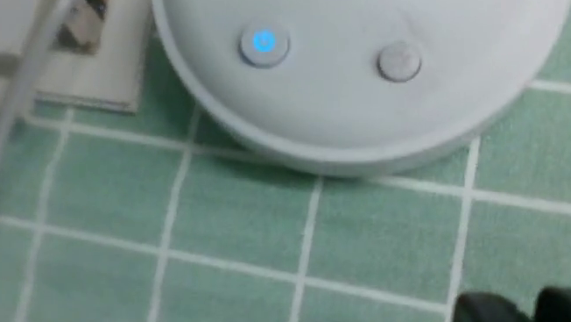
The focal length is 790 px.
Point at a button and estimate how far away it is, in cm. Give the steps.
Position in the image: (264, 39)
Edge pixels: (240, 46), (288, 46)
Size in pixels = 288 − 240 = 48 px
Real size ≈ 1.5 cm
Distance from the camera = focal length × real size ÷ size in pixels = 790 × 1.5 ÷ 48 = 24.7 cm
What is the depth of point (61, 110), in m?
0.29
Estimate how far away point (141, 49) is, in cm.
28.7
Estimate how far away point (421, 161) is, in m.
0.25
